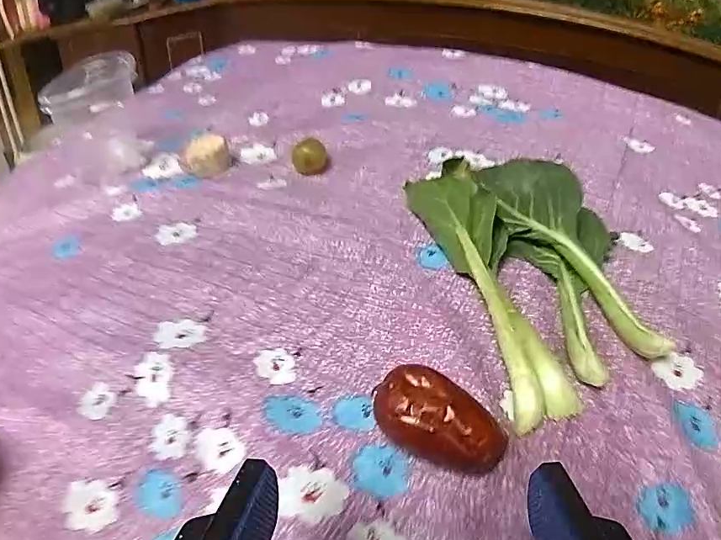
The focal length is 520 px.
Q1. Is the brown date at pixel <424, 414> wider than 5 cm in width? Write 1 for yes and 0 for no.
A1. 0

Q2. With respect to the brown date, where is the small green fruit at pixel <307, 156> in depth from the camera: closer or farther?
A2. farther

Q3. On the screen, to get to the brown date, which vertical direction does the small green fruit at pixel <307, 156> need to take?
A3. down

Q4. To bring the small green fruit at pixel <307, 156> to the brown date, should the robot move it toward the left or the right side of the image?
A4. right

